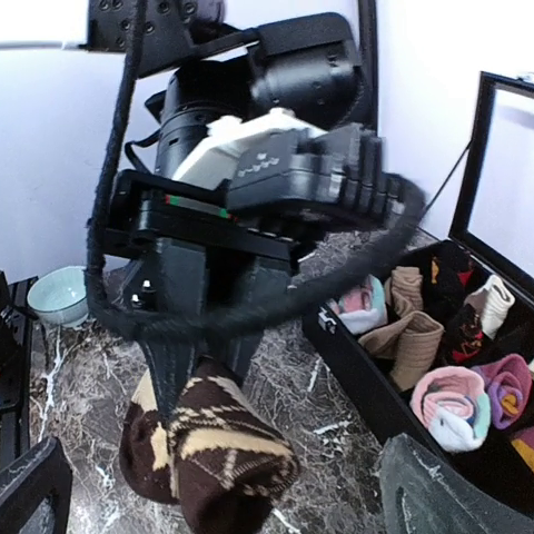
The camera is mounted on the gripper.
the brown sock located at <408, 342> from gripper fingertips (inches) ... 12.4
